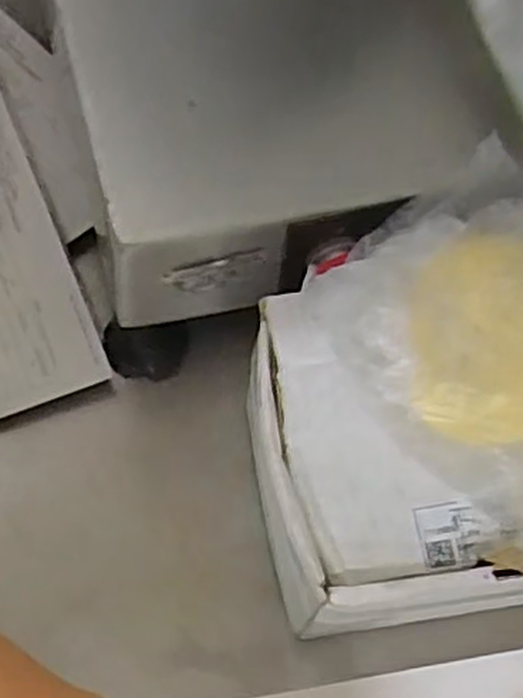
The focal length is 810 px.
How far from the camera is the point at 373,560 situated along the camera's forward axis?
0.329 meters

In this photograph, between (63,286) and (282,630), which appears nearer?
(282,630)

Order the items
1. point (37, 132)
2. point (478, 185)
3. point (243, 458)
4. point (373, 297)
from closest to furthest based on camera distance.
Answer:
point (373, 297), point (478, 185), point (243, 458), point (37, 132)

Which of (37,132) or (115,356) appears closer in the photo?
(115,356)

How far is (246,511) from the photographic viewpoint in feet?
1.367

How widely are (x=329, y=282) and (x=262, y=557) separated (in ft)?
0.494

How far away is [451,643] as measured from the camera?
38.6cm

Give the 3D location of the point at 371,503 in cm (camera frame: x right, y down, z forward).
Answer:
(4.7, 6.6, 34.0)

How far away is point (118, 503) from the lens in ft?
1.376

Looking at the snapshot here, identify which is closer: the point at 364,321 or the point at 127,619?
the point at 364,321

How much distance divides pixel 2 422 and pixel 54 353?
0.046m

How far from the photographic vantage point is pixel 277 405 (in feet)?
1.167

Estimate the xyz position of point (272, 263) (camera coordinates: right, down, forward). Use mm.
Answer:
(5, -40, 402)

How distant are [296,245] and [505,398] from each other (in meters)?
0.128

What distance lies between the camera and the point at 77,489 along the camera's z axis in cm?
42.1

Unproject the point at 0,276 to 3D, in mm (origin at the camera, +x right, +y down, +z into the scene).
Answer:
(-144, -39, 454)

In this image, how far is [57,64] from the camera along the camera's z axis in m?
0.539

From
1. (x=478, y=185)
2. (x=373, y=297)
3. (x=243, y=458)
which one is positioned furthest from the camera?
(x=243, y=458)

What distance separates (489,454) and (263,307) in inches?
4.52

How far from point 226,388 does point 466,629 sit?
175 mm

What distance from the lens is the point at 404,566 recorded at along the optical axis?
32.9 centimetres

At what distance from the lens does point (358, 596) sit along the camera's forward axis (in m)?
0.311

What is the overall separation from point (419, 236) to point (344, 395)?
74 millimetres
